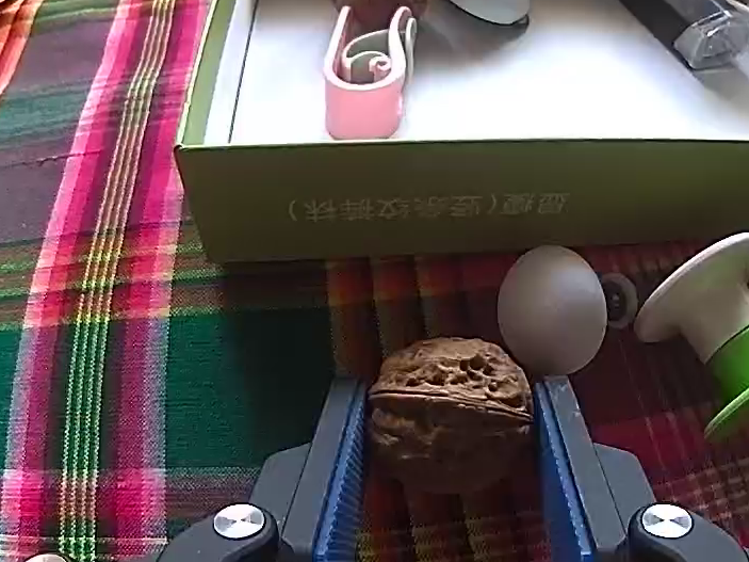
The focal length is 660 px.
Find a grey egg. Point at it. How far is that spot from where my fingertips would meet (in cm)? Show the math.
Where the fingertips would meet: at (447, 401), depth: about 13.1 cm
Grey egg: at (552, 310), depth: about 12.3 cm
Forward = object depth - fingertip depth = 12.3 - 13.1 = -0.8 cm
Right of the fingertips: about 2.0 cm
Down from the fingertips: about -1.9 cm
Total distance = sqrt(forward^2 + right^2 + down^2) = sqrt((-0.8)^2 + 2.0^2 + (-1.9)^2) = 2.9 cm
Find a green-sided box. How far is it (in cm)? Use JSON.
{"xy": [555, 203], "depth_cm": 14.1}
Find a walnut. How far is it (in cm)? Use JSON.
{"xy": [449, 412], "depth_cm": 10.7}
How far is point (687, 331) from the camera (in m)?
0.127
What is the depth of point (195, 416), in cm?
12.4
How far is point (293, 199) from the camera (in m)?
0.131
